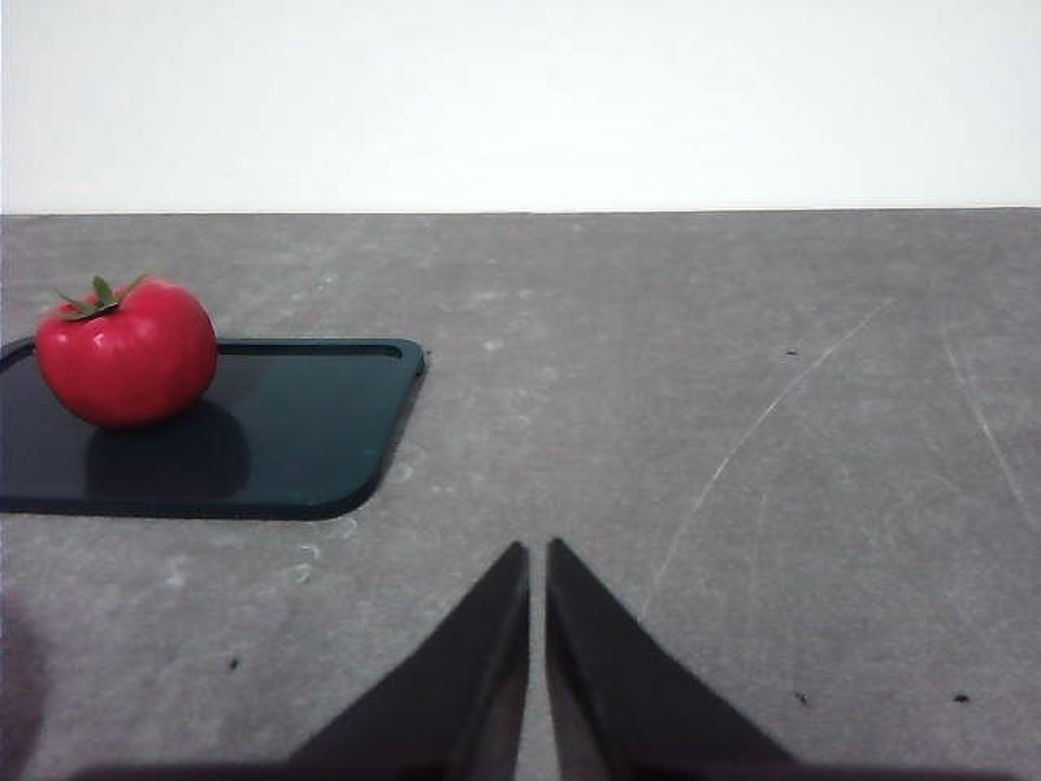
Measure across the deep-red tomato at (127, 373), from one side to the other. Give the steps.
Actual size ≈ 7.0 cm
Edges: (124, 287), (129, 426)
Size in the image = √((129 − 124)² + (426 − 287)²) = 139 px
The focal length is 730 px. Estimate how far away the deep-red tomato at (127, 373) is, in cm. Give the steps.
Distance = focal length × actual size / size in the image = 730 × 7.0 / 139 = 36.8 cm
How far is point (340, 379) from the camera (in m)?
0.427
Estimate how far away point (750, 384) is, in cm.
42.0
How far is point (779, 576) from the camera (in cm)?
29.2
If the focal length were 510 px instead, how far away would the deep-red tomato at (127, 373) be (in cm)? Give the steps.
Distance = focal length × actual size / size in the image = 510 × 7.0 / 139 = 25.7 cm
